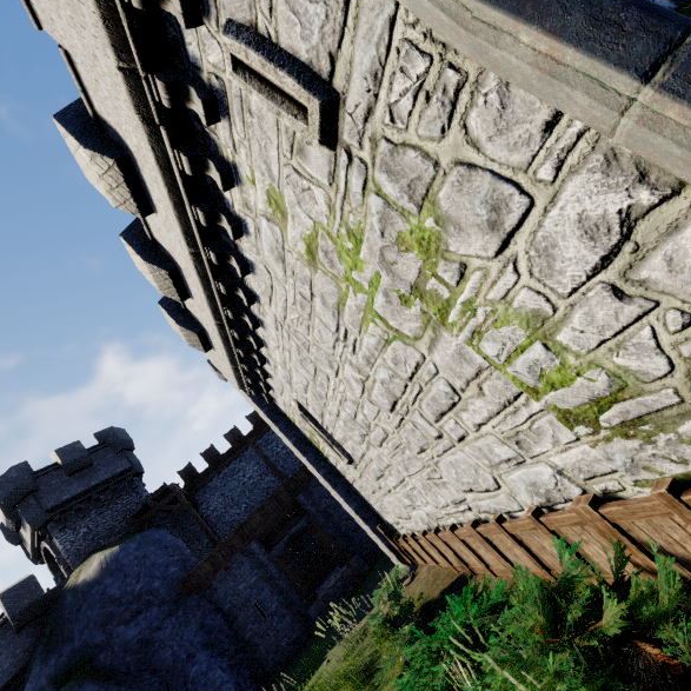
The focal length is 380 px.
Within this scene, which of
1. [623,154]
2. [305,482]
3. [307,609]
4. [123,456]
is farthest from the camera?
[123,456]

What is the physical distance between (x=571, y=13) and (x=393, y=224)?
2.03 m

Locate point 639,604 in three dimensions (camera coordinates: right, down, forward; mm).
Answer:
(2174, 1911, 2760)

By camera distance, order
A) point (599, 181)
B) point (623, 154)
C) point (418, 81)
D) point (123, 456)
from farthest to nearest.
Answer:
point (123, 456) > point (418, 81) > point (599, 181) > point (623, 154)

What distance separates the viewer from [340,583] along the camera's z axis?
54.8 feet

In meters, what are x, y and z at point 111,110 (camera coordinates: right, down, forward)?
(-3.76, -3.78, 6.08)

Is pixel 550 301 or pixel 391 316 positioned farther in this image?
pixel 391 316

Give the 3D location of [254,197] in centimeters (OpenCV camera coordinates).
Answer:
(-130, -213, 543)

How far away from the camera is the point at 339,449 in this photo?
10.4 metres

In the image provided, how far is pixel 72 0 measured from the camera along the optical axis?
183 inches

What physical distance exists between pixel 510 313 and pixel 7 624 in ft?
85.8

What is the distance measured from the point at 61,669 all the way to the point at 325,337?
1978 cm

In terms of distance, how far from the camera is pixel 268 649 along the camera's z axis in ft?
54.7

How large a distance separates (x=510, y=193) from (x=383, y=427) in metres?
5.34

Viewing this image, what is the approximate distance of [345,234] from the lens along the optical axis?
4.33 m

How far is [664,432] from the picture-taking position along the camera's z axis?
2.87 meters

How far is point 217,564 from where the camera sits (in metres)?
18.0

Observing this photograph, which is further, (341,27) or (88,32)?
(88,32)

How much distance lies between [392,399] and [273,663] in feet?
55.8

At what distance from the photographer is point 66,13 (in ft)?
16.4

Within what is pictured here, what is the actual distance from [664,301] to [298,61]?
133 inches

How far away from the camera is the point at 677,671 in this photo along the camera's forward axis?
2297 mm

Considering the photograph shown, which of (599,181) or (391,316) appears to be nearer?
(599,181)
